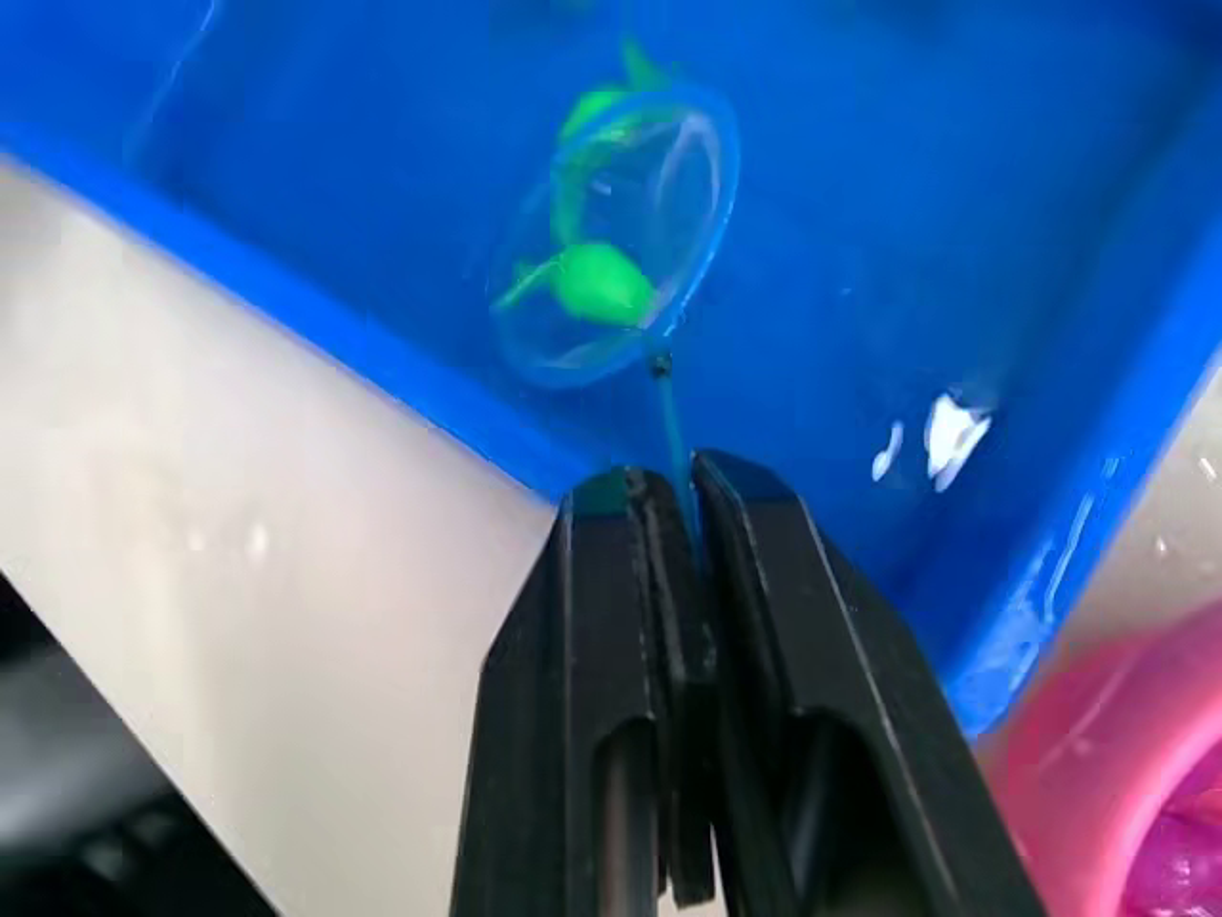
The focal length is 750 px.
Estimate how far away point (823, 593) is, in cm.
6.4
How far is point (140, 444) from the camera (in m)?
0.26
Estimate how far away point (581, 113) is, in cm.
18.8
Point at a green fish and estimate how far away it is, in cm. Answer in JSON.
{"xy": [596, 281], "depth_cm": 17.1}
